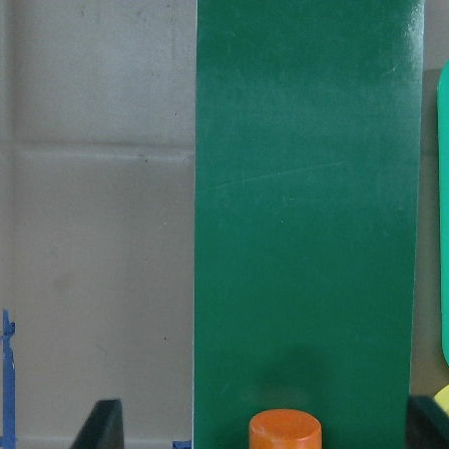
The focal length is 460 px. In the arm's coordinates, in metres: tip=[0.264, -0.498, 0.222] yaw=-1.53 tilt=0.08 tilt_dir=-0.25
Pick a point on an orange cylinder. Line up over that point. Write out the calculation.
Orange cylinder: pixel (285, 446)
Going straight down, the gripper lands at: (241, 323)
Offset right in the image ≈ 0.023 m
Offset up in the image ≈ -0.066 m
Image right, in the arm's axes = (cos(yaw), sin(yaw)) = (cos(-1.53), sin(-1.53)) = (0.041, -0.999)
Image up, in the arm's axes = (-sin(yaw), cos(yaw)) = (0.999, 0.041)
Move = offset right × image right + offset up × image up = 0.023 × (0.041, -0.999) + (-0.066) × (0.999, 0.041) = (-0.065, -0.026) m
Goal = tip + move = (0.264, -0.498) + (-0.065, -0.026) = (0.199, -0.524) m
Length of the move = √((-0.065)² + (-0.026)²) = 0.070 m
Lined up before moving (within 0.02 m)? 0.070 ≥ 0.02, so no
